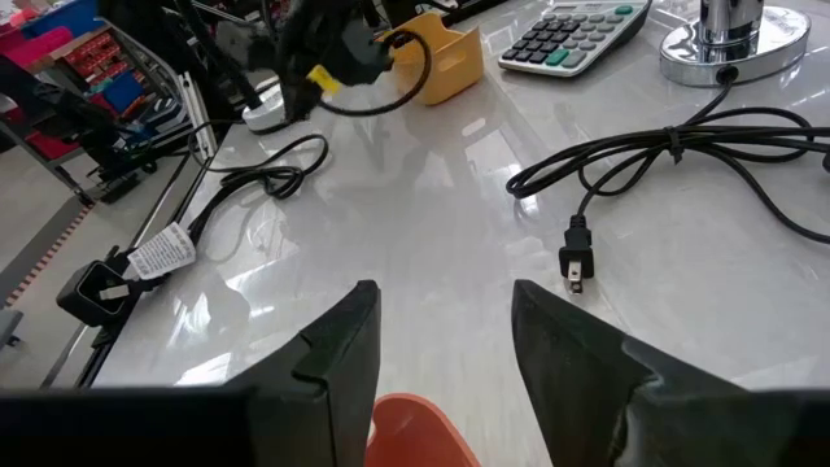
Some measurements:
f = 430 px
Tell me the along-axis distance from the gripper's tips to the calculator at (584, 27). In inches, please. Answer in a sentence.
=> The forward offset of the calculator at (584, 27) from the gripper's fingertips along the approach axis is 15.9 in.
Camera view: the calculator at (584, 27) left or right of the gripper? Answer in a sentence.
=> Relative to the end effector, the calculator at (584, 27) falls on the right.
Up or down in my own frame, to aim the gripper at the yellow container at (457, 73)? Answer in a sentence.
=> In the gripper frame, pointing straight at the yellow container at (457, 73) requires the gripper to move up.
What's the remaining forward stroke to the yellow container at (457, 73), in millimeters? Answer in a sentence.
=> Along the tool axis, the yellow container at (457, 73) sits beyond the tool tip by 417 mm.
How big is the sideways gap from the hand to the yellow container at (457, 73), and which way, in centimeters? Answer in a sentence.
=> The side offset from the fingertips to the yellow container at (457, 73) works out to 3.6 cm right.
